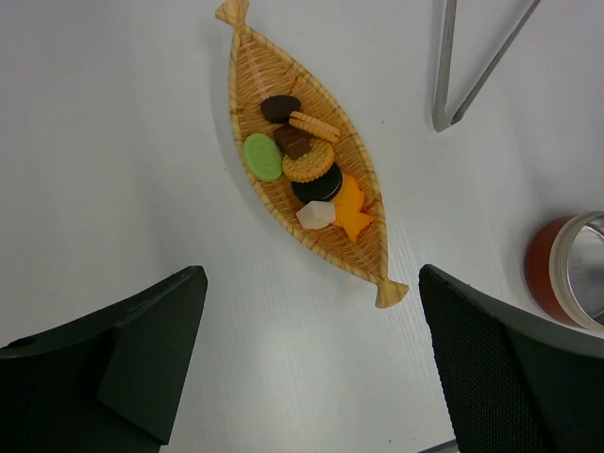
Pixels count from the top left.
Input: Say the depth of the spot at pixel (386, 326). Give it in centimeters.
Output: around 35.4 cm
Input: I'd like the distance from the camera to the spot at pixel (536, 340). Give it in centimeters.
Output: around 7.5 cm
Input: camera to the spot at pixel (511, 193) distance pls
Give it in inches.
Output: around 15.3 in
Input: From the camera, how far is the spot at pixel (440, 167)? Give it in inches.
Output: around 15.0 in
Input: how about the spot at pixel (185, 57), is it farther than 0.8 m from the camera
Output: no
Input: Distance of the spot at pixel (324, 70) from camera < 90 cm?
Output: yes
